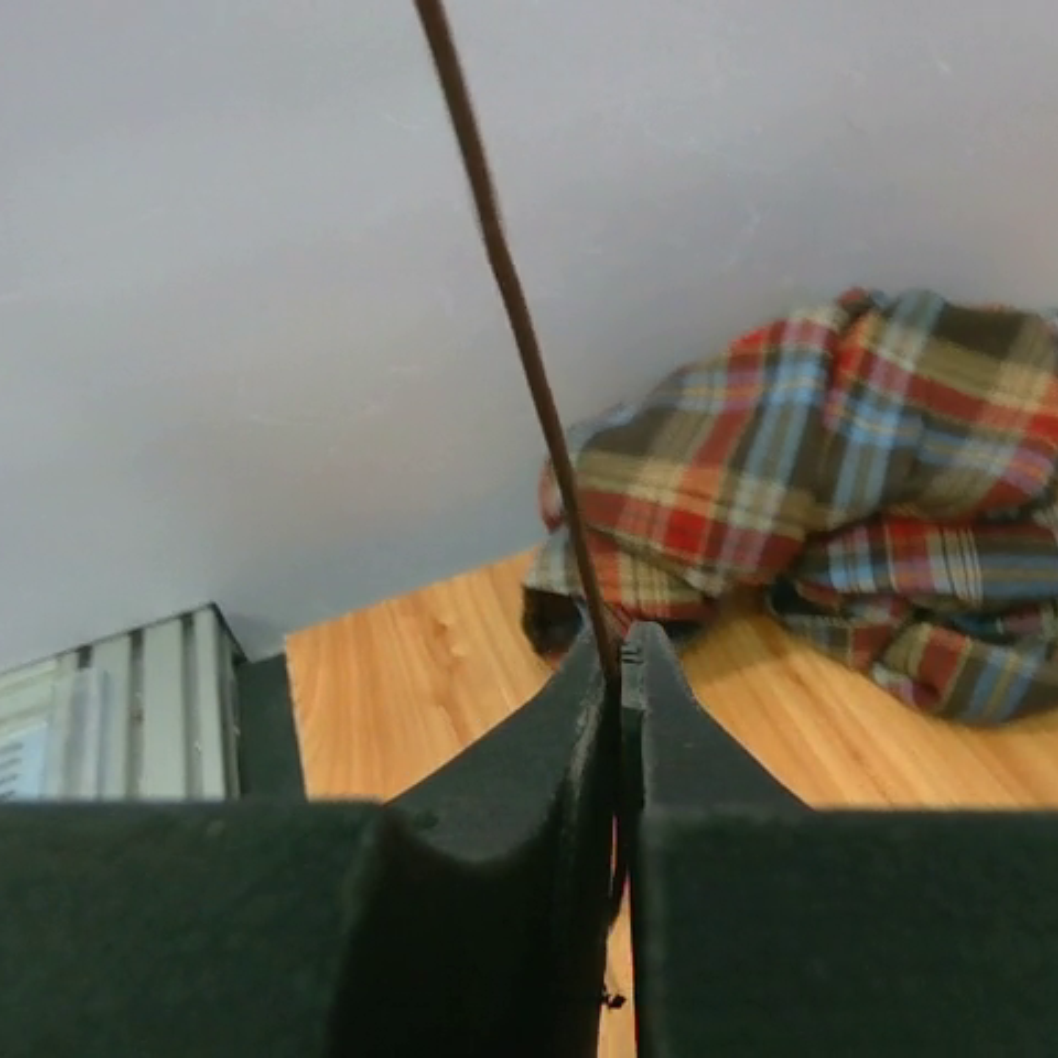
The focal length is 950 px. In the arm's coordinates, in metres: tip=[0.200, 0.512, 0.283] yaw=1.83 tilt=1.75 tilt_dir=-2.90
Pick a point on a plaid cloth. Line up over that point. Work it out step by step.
Plaid cloth: at (840, 463)
Spot straight below the gripper: below the image
Error right in the image ≈ 0.074 m
Error up in the image ≈ 0.272 m
Image right, in the arm's axes = (cos(yaw), sin(yaw)) = (cos(1.83), sin(1.83)) = (-0.256, 0.967)
Image up, in the arm's axes = (-sin(yaw), cos(yaw)) = (-0.967, -0.256)
Move = error right × image right + error up × image up = 0.074 × (-0.256, 0.967) + 0.272 × (-0.967, -0.256) = (-0.282, 0.002) m
Goal = tip + move = (0.200, 0.512) + (-0.282, 0.002) = (-0.082, 0.514) m
Length of the move = √((-0.282)² + 0.002²) = 0.282 m
Lined up already (within 0.02 m)? 0.282 ≥ 0.02, so no
